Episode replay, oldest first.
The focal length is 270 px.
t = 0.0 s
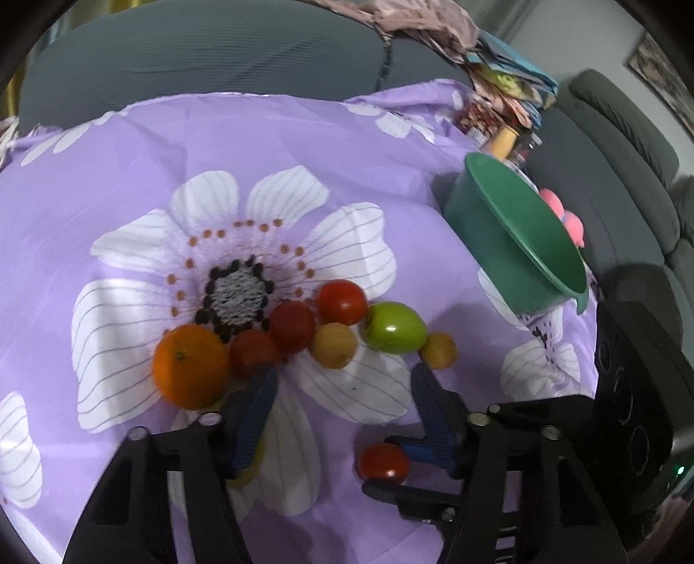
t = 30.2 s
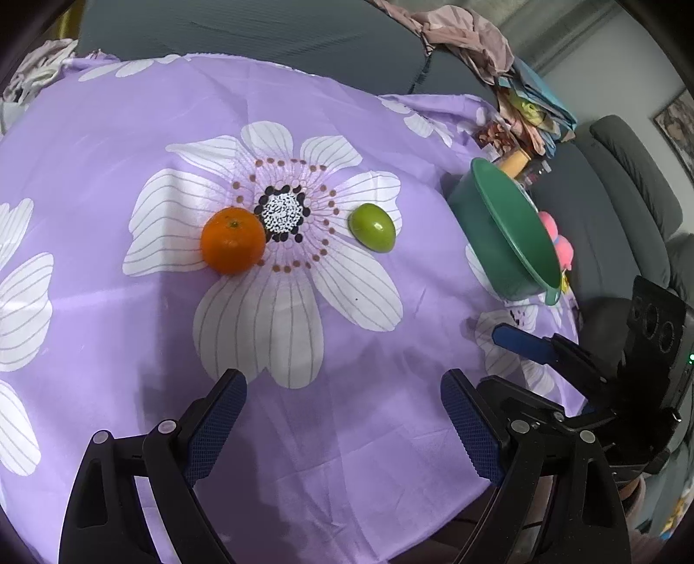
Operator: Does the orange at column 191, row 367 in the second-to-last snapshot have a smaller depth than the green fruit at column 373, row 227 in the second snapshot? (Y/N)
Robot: Y
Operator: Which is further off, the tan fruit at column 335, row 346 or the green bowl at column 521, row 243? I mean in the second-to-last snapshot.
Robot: The green bowl
